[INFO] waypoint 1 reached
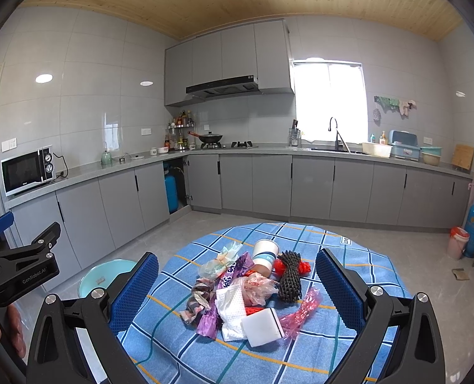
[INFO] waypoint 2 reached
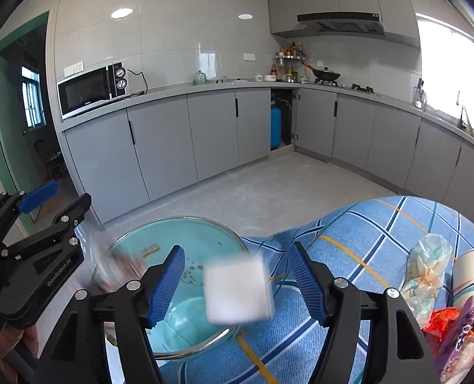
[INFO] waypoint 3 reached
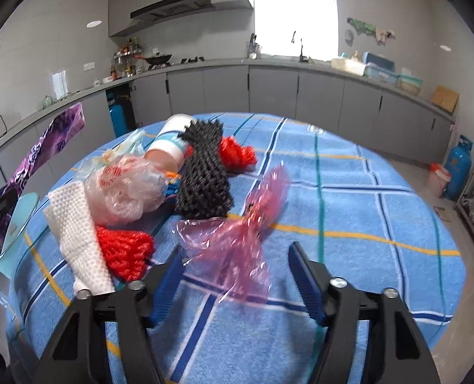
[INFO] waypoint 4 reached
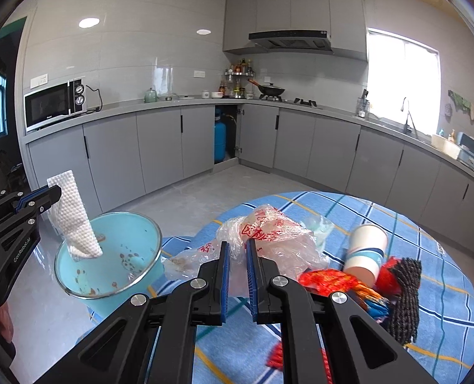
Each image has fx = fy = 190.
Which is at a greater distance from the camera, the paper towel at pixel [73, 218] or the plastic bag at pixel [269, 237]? In terms of distance to the camera, between the paper towel at pixel [73, 218] and the plastic bag at pixel [269, 237] the larger belongs to the paper towel.
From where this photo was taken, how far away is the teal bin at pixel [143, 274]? The teal bin at pixel [143, 274] sits 0.23 m from the camera.
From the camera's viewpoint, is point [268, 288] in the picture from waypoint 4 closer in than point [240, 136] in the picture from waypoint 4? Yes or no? yes
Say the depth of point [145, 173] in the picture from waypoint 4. From the lens, point [145, 173] in the picture from waypoint 4 is about 1.37 m away.
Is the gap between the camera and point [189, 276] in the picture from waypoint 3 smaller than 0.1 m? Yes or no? no
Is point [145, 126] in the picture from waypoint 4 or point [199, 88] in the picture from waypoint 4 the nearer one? Of point [145, 126] in the picture from waypoint 4 and point [199, 88] in the picture from waypoint 4, the shallower in depth is point [145, 126] in the picture from waypoint 4.
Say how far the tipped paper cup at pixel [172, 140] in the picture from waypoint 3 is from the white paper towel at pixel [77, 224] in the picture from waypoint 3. Straight-line distance, the tipped paper cup at pixel [172, 140] in the picture from waypoint 3 to the white paper towel at pixel [77, 224] in the picture from waypoint 3: 0.16 m.
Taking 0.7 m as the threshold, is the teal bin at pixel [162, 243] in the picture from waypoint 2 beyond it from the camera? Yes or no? no
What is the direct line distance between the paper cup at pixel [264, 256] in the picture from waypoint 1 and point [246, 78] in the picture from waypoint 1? The paper cup at pixel [264, 256] in the picture from waypoint 1 and point [246, 78] in the picture from waypoint 1 sit about 2.04 m from each other.
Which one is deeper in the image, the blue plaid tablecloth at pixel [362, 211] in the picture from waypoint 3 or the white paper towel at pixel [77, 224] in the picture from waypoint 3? Of the white paper towel at pixel [77, 224] in the picture from waypoint 3 and the blue plaid tablecloth at pixel [362, 211] in the picture from waypoint 3, the one farther from the camera is the blue plaid tablecloth.
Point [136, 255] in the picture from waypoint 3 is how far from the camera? Point [136, 255] in the picture from waypoint 3 sits 0.14 m from the camera.
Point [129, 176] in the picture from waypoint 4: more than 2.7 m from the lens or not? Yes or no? no
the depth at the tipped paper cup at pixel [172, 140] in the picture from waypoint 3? The distance between the lens and the tipped paper cup at pixel [172, 140] in the picture from waypoint 3 is 0.24 m.
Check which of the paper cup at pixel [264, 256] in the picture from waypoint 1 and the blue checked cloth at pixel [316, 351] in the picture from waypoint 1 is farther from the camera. As for the paper cup at pixel [264, 256] in the picture from waypoint 1 and the blue checked cloth at pixel [316, 351] in the picture from waypoint 1, the farther away is the paper cup.
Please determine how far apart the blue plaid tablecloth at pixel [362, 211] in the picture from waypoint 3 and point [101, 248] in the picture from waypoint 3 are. The segment joining the blue plaid tablecloth at pixel [362, 211] in the picture from waypoint 3 and point [101, 248] in the picture from waypoint 3 has a length of 0.26 m.
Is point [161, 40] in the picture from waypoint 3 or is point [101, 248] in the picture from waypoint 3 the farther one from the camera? Given point [161, 40] in the picture from waypoint 3 and point [101, 248] in the picture from waypoint 3, the farther one from the lens is point [161, 40] in the picture from waypoint 3.
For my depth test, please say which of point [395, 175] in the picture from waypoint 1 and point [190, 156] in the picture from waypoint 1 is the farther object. Between point [395, 175] in the picture from waypoint 1 and point [190, 156] in the picture from waypoint 1, the one lying at greater depth is point [190, 156] in the picture from waypoint 1.
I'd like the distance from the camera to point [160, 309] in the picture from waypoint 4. Point [160, 309] in the picture from waypoint 4 appears at a camera distance of 0.06 m.
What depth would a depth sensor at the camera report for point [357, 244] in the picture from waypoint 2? Point [357, 244] in the picture from waypoint 2 is at a depth of 0.21 m.
